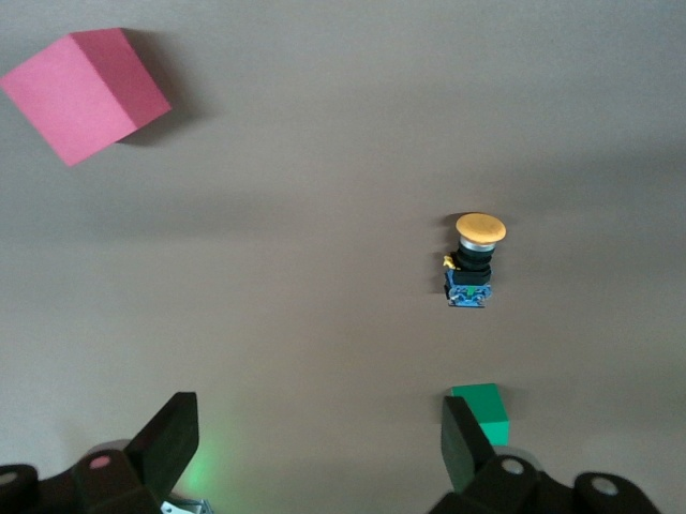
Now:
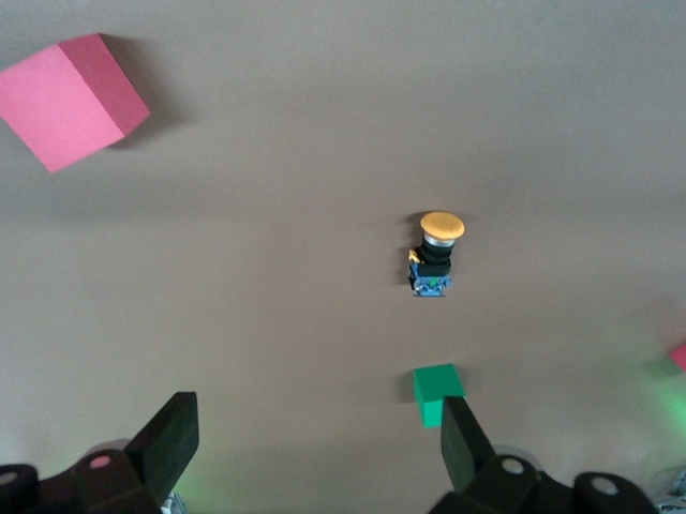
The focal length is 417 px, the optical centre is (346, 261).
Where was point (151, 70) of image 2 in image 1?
[171, 63]
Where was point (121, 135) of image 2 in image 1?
[134, 128]
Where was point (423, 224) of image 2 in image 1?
[459, 226]
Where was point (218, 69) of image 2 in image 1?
[237, 60]
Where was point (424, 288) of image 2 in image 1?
[461, 298]
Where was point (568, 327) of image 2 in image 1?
[632, 348]
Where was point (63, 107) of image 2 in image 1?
[78, 100]
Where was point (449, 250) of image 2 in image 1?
[488, 255]
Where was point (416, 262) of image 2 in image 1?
[451, 269]
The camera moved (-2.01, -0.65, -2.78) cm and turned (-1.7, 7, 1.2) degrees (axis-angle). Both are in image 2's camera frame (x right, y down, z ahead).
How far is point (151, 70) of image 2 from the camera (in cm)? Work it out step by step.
Same point in image 1: (171, 63)
Lens distortion: small
Corrected for the turn = (171, 63) rotated by (1.7, -7, -1.2) degrees = (99, 39)
Parallax in x = 99 - 151 = -52 px
Pixels from centre = 99 - 346 = -247 px
Depth = (focal length × move right - pixels from centre × move ahead) / parallax = (417 × (-2.01) - (-247) × (-2.78)) / (-52) = (-838.17 - 686.66) / (-52) = -1524.83 / (-52) = 29.3 cm
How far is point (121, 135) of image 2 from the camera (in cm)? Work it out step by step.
Same point in image 1: (134, 128)
Lens distortion: small
Corrected for the turn = (134, 128) rotated by (1.7, -7, -1.2) degrees = (59, 109)
Parallax in x = 59 - 121 = -62 px
Pixels from centre = 59 - 346 = -287 px
Depth = (focal length × move right - pixels from centre × move ahead) / parallax = (417 × (-2.01) - (-287) × (-2.78)) / (-62) = (-838.17 - 797.86) / (-62) = -1636.03 / (-62) = 26.4 cm
